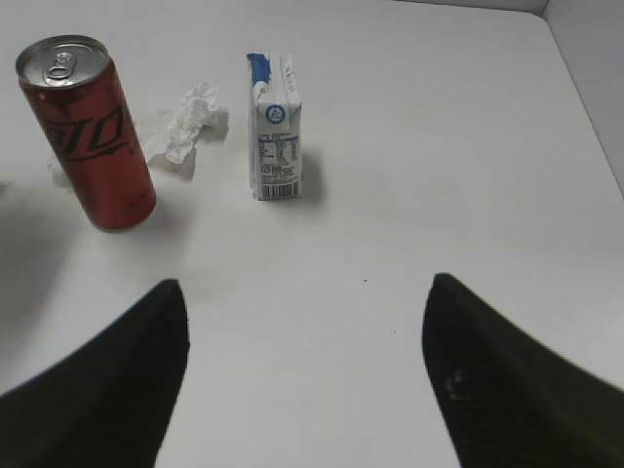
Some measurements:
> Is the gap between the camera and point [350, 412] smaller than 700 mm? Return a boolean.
True
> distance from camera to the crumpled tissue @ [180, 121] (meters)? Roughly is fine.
About 0.44 m.
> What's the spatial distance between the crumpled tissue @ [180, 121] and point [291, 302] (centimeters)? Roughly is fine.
About 20 cm.
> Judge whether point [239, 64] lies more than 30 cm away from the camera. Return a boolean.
True
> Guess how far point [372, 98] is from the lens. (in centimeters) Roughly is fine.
About 50 cm.
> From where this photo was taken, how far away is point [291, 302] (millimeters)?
About 349 mm.
